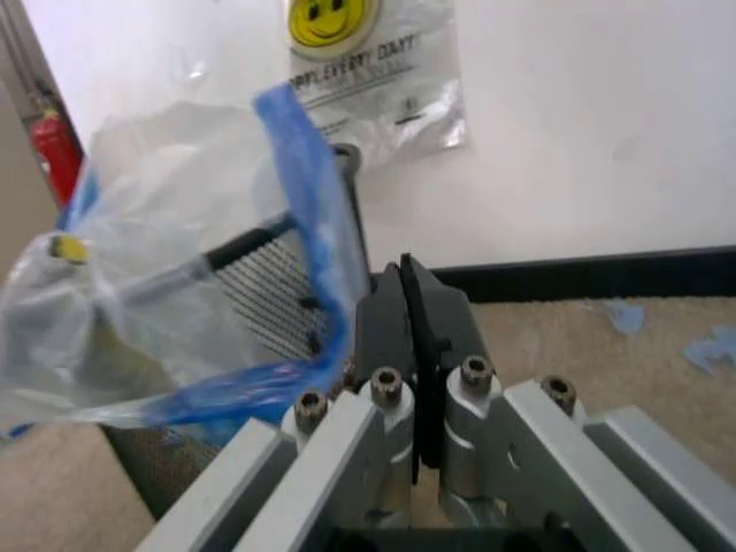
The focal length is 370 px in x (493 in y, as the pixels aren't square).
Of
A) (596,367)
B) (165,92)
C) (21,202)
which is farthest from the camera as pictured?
(21,202)

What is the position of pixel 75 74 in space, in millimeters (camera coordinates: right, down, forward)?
(-650, -346, 824)

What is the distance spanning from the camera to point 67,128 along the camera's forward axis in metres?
0.928

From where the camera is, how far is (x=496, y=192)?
53.7cm

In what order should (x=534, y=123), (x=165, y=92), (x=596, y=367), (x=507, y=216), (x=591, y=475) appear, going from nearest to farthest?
1. (x=591, y=475)
2. (x=596, y=367)
3. (x=534, y=123)
4. (x=507, y=216)
5. (x=165, y=92)

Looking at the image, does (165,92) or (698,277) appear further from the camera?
(165,92)

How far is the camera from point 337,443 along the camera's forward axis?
70mm

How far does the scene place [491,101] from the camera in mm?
499

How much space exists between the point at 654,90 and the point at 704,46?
4.7 cm

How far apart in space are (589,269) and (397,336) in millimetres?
512

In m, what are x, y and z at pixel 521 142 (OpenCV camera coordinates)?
(0.211, -0.140, 0.501)

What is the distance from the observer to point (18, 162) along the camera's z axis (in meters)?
1.931

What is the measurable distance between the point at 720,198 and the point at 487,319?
292 mm

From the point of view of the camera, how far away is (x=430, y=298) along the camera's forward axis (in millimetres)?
115

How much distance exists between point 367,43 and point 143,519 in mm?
562

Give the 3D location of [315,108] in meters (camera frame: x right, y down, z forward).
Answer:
(-0.074, -0.191, 0.554)

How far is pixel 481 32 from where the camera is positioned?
47.6 centimetres

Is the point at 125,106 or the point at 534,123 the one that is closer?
the point at 534,123

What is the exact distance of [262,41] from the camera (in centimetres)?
60.9

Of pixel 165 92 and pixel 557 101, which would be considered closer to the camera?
pixel 557 101

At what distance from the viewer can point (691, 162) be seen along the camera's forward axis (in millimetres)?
432

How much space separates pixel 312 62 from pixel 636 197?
453 mm

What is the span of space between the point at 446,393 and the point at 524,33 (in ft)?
1.565
